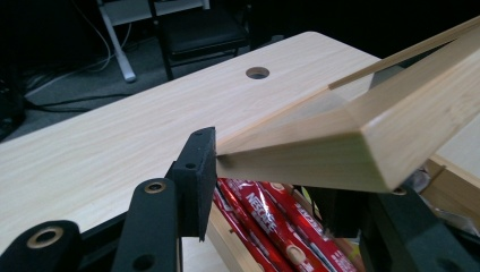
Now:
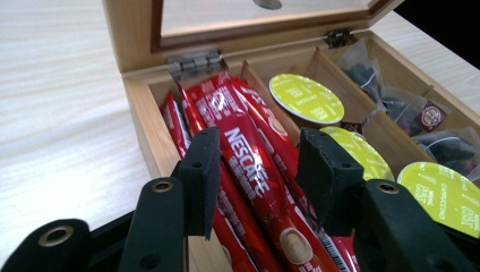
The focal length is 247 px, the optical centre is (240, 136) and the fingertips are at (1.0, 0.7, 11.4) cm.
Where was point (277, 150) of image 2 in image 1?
[278, 200]
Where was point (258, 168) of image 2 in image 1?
[268, 215]
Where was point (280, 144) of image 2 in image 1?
[279, 196]
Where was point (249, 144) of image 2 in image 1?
[261, 201]
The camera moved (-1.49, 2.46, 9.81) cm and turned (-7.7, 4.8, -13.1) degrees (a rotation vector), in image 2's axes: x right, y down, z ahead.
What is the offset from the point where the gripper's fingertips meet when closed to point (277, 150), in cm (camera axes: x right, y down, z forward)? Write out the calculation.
Same point in image 1: (278, 200)
Lens distortion: small
With the camera's turn undone = (278, 200) rotated by (7.7, -4.8, 13.1) degrees = (245, 170)
Parallax in x = 245 − 277 = -32 px
Pixels from centre = 245 − 240 = 5 px
Depth = (focal length × move right − pixels from centre × move ahead) ÷ parallax = (247 × (-1.49) − 5 × 9.81) ÷ (-32) = (-368.03 − 49.05) ÷ (-32) = -417.08 ÷ (-32) = 13.0 cm
Right of the camera = (x − centre x) × depth ÷ focal length = (277 − 240) × 13.0 ÷ 247 = 1.9 cm
Down from the camera = (y − centre y) × depth ÷ focal length = (150 − 136) × 13.0 ÷ 247 = 0.7 cm
From the fingertips = (right, down, depth) − fingertips = (1.9, 0.7, 13.0) − (1.0, 0.7, 11.4) = (0.9, 0.0, 1.6) cm
Between the fingers? no
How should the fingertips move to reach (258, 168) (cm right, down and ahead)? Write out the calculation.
Same point in image 1: (268, 215)
Lens distortion: small
With the camera's turn undone = (268, 215) rotated by (7.7, -4.8, 13.1) degrees = (233, 182)
Parallax in x = 233 − 258 = -25 px
Pixels from centre = 233 − 240 = -7 px
Depth = (focal length × move right − pixels from centre × move ahead) ÷ parallax = (247 × (-1.49) − (-7) × 9.81) ÷ (-25) = (-368.03 − (-68.67)) ÷ (-25) = -299.36 ÷ (-25) = 12.0 cm
Right of the camera = (x − centre x) × depth ÷ focal length = (258 − 240) × 12.0 ÷ 247 = 0.9 cm
Down from the camera = (y − centre y) × depth ÷ focal length = (168 − 136) × 12.0 ÷ 247 = 1.6 cm
From the fingertips = (right, down, depth) − fingertips = (0.9, 1.6, 12.0) − (1.0, 0.7, 11.4) = (-0.1, 0.9, 0.6) cm
Between the fingers? yes
